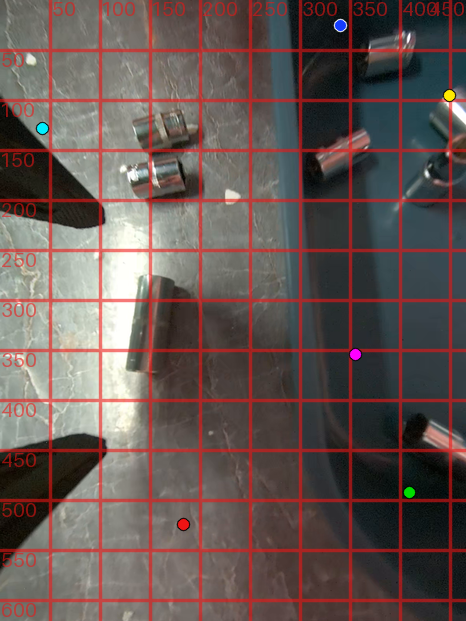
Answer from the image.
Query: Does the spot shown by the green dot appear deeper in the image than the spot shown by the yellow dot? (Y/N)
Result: N
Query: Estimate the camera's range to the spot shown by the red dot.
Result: I'd say 4.9 inches.
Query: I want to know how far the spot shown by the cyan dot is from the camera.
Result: The camera is 6.7 inches from the spot shown by the cyan dot.
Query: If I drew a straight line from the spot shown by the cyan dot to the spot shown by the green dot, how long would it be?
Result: It comes to 10.6 inches.
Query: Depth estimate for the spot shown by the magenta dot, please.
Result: Roughly 4.9 inches.
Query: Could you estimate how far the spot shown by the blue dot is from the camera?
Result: 5.4 inches.
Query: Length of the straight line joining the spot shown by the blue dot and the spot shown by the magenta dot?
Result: Roughly 6.5 inches.
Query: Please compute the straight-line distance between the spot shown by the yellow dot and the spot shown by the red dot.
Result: approx 9.3 inches
